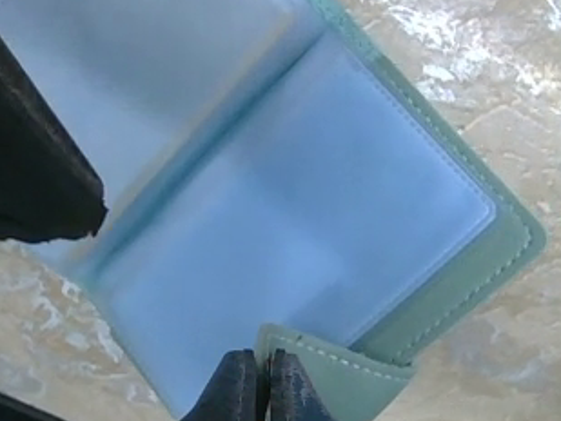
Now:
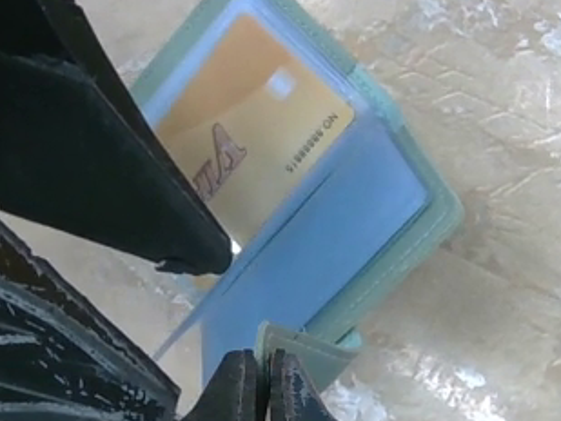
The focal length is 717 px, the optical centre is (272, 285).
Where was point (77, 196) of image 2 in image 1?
moved
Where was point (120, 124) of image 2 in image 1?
moved
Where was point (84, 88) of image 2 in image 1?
moved
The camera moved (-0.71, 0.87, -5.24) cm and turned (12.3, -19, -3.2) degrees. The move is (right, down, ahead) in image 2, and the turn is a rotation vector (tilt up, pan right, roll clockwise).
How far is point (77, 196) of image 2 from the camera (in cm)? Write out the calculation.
Match in image 1: it moved, so can't triangulate
Depth by eye ≈ 19.2 cm
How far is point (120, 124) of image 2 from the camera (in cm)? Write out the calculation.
Match in image 1: it moved, so can't triangulate
Depth by eye ≈ 17.6 cm
